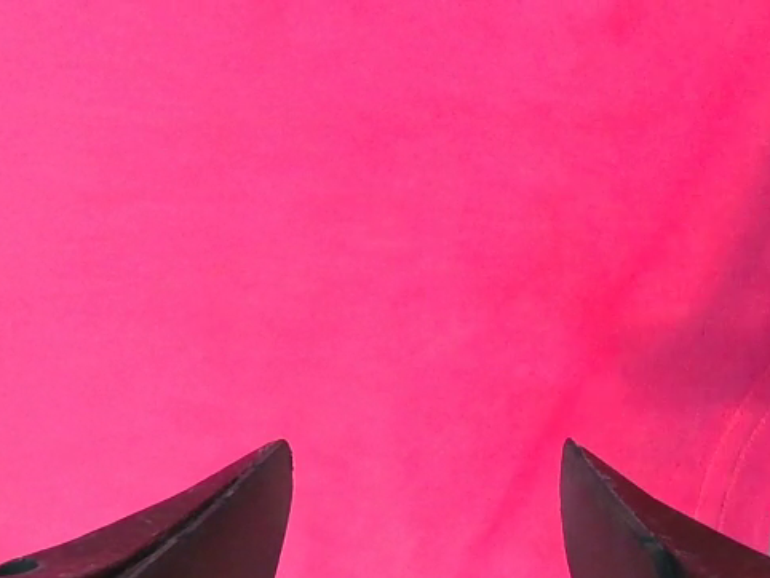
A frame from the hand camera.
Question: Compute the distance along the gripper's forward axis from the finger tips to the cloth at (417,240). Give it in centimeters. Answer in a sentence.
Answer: Along where the gripper points, the separation between its tips and the cloth at (417,240) is 9.4 cm.

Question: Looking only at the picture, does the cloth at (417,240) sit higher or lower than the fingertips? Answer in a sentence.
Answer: In the picture, the cloth at (417,240) appears higher than the fingertips.

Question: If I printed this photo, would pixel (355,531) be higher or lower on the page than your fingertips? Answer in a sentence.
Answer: Pixel (355,531) is lower in the photo.

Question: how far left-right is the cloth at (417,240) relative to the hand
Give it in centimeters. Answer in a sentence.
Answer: The left-right offset of the cloth at (417,240) with respect to the end effector is 0.5 cm to the left.

